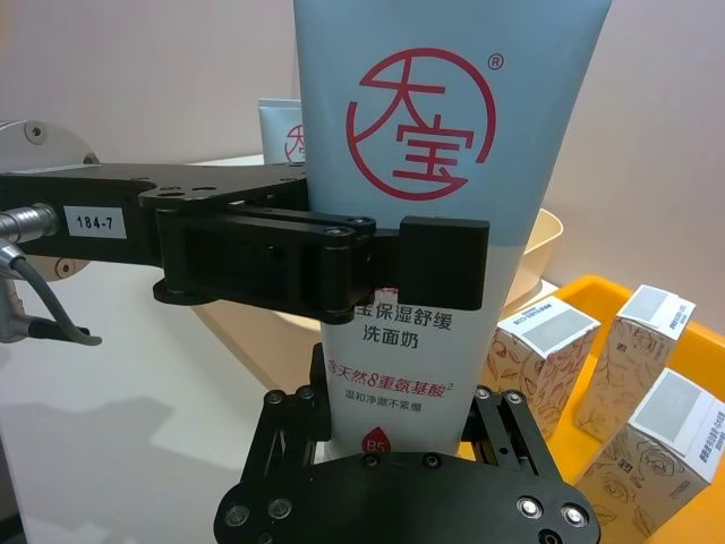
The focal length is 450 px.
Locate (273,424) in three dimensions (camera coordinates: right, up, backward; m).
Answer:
(-0.029, -0.048, -0.140)

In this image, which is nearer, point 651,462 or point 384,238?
point 384,238

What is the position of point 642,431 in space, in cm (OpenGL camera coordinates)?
(12.2, -7.0, -19.4)

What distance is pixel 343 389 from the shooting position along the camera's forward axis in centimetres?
13.5

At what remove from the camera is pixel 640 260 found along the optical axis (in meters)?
0.439

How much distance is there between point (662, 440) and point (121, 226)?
0.737ft

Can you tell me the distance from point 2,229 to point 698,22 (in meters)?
0.474

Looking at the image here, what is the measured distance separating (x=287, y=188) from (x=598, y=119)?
1.365ft

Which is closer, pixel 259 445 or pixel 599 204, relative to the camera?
pixel 259 445

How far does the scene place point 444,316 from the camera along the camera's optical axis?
113 millimetres

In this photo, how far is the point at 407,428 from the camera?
136 mm

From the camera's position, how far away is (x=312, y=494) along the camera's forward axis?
112mm

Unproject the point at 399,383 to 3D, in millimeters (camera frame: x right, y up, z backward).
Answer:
(10, -32, -127)

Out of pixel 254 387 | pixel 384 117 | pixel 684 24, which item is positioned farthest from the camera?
pixel 684 24

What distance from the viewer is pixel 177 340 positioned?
0.360 meters

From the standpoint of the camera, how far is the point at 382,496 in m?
0.111

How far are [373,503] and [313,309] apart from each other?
0.169ft

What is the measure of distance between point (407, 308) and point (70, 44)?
651mm

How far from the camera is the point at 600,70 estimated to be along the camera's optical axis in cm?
41.6

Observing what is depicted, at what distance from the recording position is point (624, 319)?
27.7cm

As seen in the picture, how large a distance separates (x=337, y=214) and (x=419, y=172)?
0.022 meters

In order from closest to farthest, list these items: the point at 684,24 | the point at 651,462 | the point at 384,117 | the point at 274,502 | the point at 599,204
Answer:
1. the point at 384,117
2. the point at 274,502
3. the point at 651,462
4. the point at 684,24
5. the point at 599,204

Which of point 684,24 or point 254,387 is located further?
point 684,24
